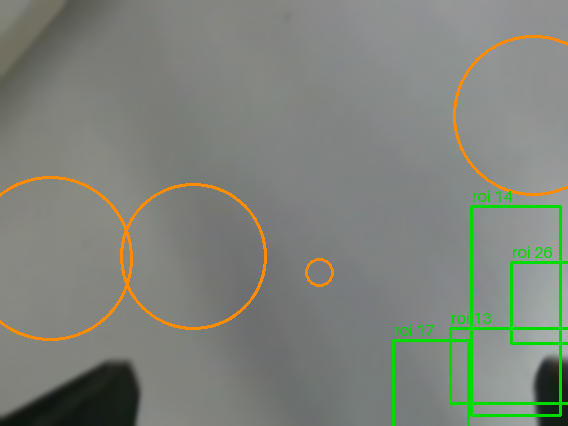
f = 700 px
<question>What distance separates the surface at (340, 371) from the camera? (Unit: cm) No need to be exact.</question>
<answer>Measured from the camera, the surface at (340, 371) is 30 centimetres away.</answer>
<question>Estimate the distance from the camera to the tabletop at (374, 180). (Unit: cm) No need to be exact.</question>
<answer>From the viewpoint of this photo, the tabletop at (374, 180) is 30 centimetres away.</answer>
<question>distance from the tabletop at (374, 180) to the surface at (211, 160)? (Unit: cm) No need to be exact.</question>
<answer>The tabletop at (374, 180) and the surface at (211, 160) are 7 centimetres apart.</answer>
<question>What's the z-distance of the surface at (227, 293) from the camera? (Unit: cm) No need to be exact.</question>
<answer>The estimated depth of the surface at (227, 293) from the camera is 32 centimetres.</answer>
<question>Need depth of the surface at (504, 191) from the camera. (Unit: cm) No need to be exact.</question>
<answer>By my estimate, the surface at (504, 191) is 29 centimetres from the camera.</answer>
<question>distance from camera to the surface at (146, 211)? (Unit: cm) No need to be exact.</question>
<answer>By my estimate, the surface at (146, 211) is 33 centimetres from the camera.</answer>
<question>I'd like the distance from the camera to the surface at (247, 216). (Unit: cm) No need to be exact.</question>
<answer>The surface at (247, 216) lies at roughly 31 centimetres from the camera.</answer>
